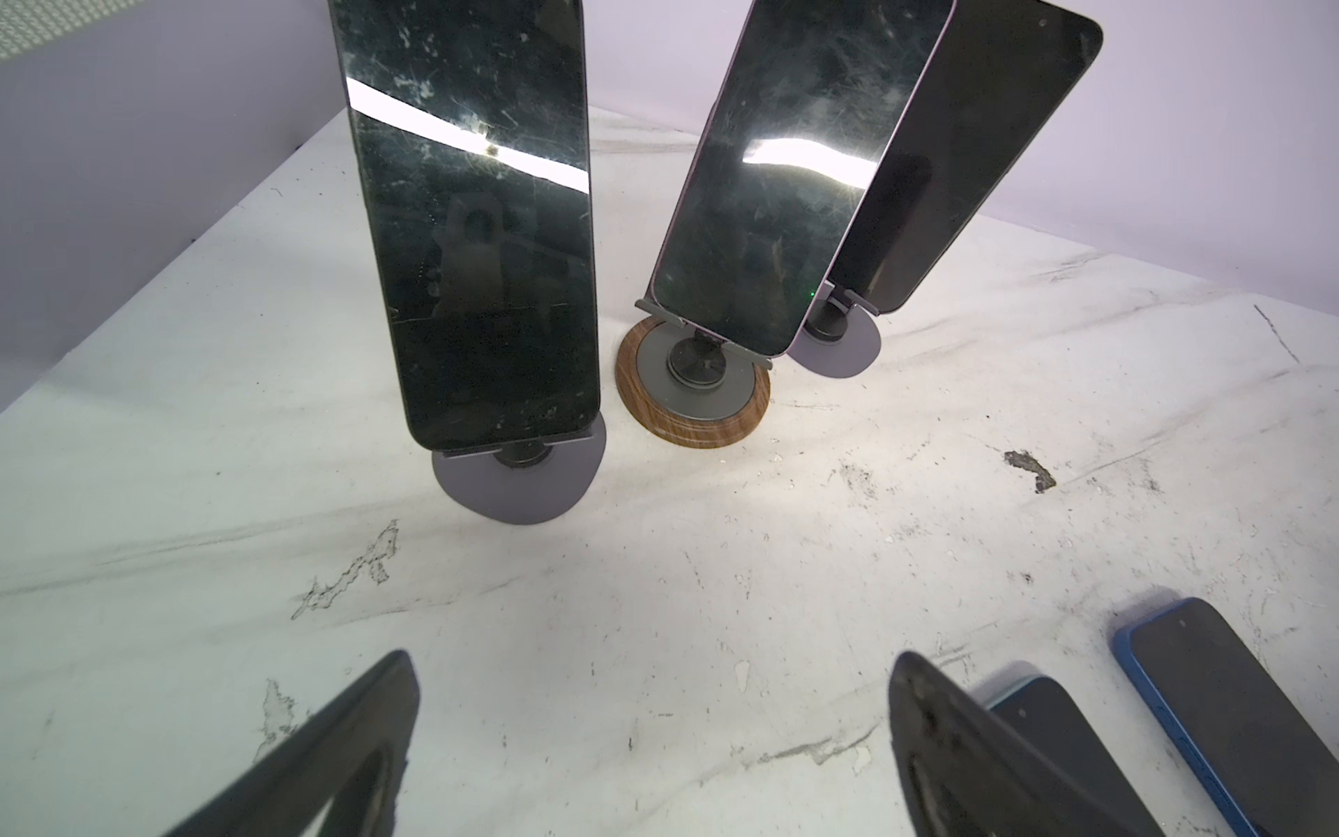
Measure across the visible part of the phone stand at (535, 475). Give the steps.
Physical size ≈ 7.4 cm
Edges: (449, 496), (601, 460)
Size in pixels = √((601 - 449)² + (496 - 460)²) = 156 px
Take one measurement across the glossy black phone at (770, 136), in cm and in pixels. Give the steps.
Physical size ≈ 7.0 cm
Edges: (714, 110), (869, 184)
Size in pixels = √((869 - 714)² + (184 - 110)²) = 172 px
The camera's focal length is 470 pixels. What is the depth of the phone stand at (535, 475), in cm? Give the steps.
Distance from the camera = focal length × physical size / size in pixels = 470 × 7.4 / 156 = 22.3 cm
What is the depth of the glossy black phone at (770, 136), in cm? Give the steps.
Distance from the camera = focal length × physical size / size in pixels = 470 × 7.0 / 172 = 19.1 cm
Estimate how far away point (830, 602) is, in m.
0.23
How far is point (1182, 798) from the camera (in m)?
0.21
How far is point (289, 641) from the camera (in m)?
0.18
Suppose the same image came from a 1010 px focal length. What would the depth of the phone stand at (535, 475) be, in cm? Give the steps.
Distance from the camera = focal length × physical size / size in pixels = 1010 × 7.4 / 156 = 47.9 cm
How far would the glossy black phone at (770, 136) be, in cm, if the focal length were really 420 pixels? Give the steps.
Distance from the camera = focal length × physical size / size in pixels = 420 × 7.0 / 172 = 17.1 cm
